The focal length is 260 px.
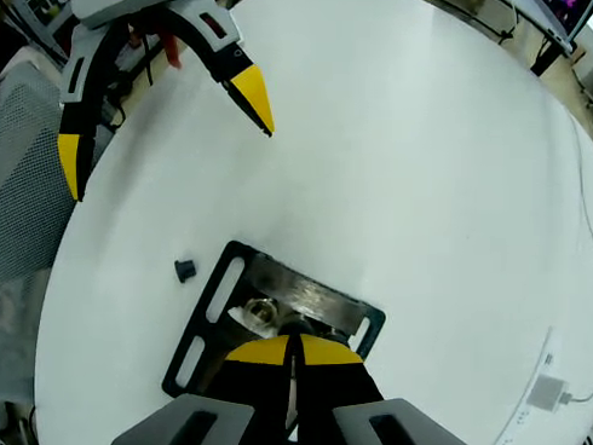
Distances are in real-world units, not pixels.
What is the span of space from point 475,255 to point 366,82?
0.205 metres

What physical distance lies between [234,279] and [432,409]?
22.0cm

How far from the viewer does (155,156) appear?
212 millimetres

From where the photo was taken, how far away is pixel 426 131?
22.4 centimetres

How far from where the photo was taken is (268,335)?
5.48 inches

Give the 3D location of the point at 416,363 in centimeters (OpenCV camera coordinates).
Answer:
(10.3, 12.1, 17.8)

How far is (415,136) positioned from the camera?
22.2 centimetres

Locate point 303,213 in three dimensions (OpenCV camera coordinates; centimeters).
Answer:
(0.5, -0.7, 20.3)

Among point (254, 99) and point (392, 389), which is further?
point (392, 389)

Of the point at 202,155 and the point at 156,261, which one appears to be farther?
the point at 202,155

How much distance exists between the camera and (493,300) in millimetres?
189

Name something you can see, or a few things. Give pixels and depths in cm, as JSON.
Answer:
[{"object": "vial", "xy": [255, 317], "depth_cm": 14.3}]

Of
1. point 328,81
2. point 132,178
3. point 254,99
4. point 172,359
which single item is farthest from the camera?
point 328,81

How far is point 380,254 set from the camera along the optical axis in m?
0.197

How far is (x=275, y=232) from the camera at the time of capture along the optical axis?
0.654 ft

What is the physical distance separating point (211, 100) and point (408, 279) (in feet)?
0.808

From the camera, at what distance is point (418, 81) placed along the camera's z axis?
23.9 centimetres

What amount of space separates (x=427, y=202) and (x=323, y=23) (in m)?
0.256
